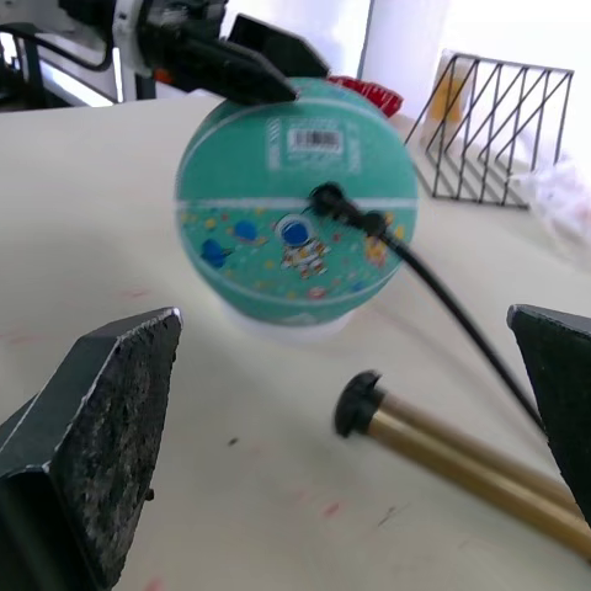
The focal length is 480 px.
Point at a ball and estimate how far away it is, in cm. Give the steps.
Position in the image: (287, 265)
Edge pixels: (184, 243), (411, 166)
Size in pixels = sqrt((411 - 184)^2 + (243 - 166)^2) = 240 px
True size ≈ 15.0 cm
Distance = focal length * true size / size in pixels = 480 * 15.0 / 240 = 30.0 cm
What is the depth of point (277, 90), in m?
0.26
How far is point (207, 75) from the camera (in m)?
0.26
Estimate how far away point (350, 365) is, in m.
0.34
